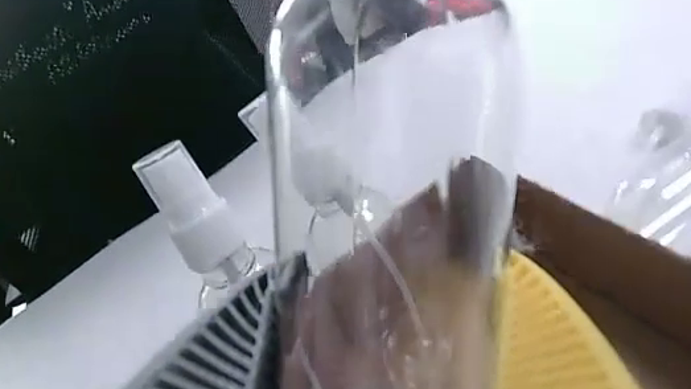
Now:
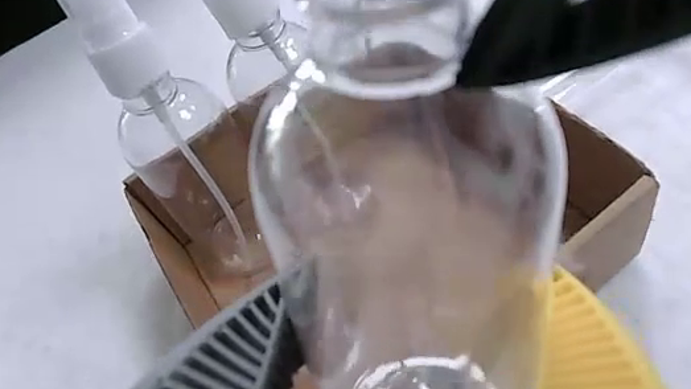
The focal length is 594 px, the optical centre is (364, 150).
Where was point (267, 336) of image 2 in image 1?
on the gripper
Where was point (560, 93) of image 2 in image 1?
[669, 234]
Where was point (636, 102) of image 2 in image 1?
out of view
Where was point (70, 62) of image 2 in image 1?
[173, 242]
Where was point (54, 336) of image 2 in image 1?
out of view
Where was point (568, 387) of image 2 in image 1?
on the gripper
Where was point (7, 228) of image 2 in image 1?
out of view
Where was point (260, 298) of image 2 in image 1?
on the gripper
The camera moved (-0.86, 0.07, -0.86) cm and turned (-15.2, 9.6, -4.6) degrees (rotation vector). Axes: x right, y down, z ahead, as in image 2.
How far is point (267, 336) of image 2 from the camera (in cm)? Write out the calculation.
In image 1: it moves with the camera, so can't triangulate
Depth ≈ 10.1 cm
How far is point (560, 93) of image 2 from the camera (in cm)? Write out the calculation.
In image 1: (669, 234)
Lens distortion: small
Without the rotation = (669, 234) rotated by (15.2, -9.6, 4.6) degrees = (549, 94)
Disparity in x = 549 - 560 = -11 px
Pixels from centre = 549 - 364 = 185 px
Depth = (focal length × move right - pixels from centre × move ahead) / disparity = (594 × (-0.86) - 185 × (-0.86)) / (-11) = (-510.84 - (-159.1)) / (-11) = -351.74 / (-11) = 32.0 cm
